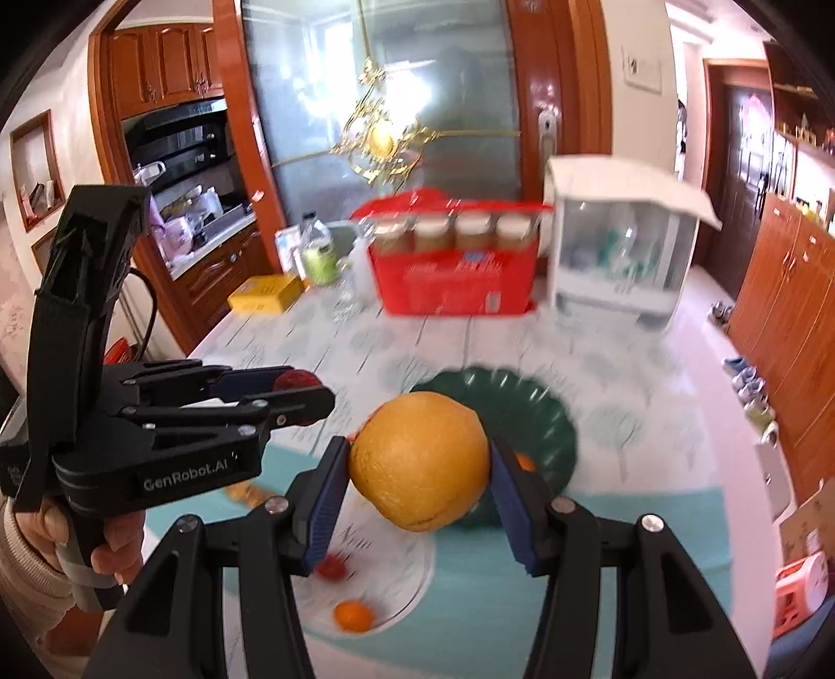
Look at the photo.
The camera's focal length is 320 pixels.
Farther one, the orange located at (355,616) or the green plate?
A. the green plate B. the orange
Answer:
A
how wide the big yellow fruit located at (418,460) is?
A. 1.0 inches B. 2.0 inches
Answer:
B
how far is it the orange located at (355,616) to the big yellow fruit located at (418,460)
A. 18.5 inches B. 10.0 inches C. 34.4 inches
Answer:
B
